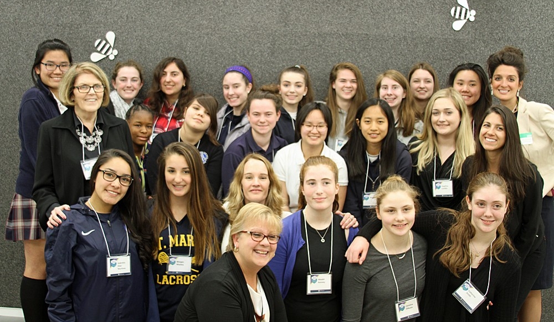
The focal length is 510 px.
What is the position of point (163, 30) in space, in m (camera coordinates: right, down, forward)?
(-0.89, -1.02, 4.00)

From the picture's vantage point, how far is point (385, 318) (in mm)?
2330

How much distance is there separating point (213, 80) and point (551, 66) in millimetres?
2532

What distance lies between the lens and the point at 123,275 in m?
2.26

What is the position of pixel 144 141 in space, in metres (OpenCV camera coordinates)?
(-0.85, -0.13, 3.29)

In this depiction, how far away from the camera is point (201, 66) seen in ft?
13.2

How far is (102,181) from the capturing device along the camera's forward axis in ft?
7.47

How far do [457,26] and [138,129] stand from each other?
2.44 meters

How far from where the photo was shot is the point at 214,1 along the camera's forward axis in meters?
3.96

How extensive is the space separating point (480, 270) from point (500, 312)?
8.0 inches

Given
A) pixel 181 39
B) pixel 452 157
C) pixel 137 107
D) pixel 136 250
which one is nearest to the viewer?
pixel 136 250

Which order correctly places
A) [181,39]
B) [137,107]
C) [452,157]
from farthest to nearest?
[181,39] > [137,107] > [452,157]

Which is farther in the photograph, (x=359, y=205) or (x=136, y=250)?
(x=359, y=205)

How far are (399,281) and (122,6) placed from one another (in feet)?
9.91

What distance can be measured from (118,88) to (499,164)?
2.60 meters

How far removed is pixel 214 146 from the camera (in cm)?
309

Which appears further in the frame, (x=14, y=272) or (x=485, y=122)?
(x=14, y=272)

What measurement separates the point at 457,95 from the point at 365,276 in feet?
4.09

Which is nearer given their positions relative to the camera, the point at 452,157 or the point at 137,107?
the point at 452,157

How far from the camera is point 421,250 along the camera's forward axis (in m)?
2.42

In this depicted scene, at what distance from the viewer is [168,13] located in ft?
13.1

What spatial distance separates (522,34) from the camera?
378 centimetres

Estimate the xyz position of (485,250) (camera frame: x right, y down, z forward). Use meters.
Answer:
(0.94, 0.40, 2.31)
